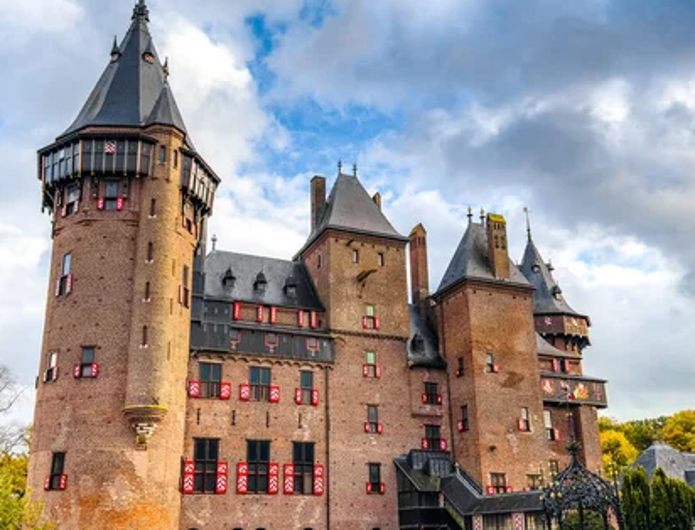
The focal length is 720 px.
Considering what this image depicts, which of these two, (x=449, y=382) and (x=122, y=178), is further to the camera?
(x=449, y=382)

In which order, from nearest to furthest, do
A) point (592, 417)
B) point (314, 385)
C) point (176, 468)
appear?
point (176, 468), point (314, 385), point (592, 417)

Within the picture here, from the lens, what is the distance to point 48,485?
29.2 meters

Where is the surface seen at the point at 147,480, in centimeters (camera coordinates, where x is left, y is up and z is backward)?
(841, -905, -2957)

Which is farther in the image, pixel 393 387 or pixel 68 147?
pixel 393 387

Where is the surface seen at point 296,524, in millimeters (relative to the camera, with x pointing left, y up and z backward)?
(2545, -12823, -35097)

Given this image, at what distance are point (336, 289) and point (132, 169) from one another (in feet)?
42.8

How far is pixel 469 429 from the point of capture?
129 ft

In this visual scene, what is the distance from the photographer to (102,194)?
3323 centimetres

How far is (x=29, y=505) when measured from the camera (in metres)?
21.3

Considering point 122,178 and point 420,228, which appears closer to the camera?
point 122,178

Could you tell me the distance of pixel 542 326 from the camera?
51.9 metres

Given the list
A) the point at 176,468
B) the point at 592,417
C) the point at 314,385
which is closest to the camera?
the point at 176,468

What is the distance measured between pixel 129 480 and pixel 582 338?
115 ft

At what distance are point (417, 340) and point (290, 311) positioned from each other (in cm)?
835

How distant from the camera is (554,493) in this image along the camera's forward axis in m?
20.2

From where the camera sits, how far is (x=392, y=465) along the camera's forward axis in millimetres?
38215

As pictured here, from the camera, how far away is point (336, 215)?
42.1 meters

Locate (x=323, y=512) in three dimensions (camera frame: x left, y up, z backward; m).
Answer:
(1.23, -12.47, -35.85)

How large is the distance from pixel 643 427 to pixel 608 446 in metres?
10.4

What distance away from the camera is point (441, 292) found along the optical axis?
4400 centimetres

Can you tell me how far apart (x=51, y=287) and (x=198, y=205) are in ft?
26.7

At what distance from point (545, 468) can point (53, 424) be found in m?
26.2
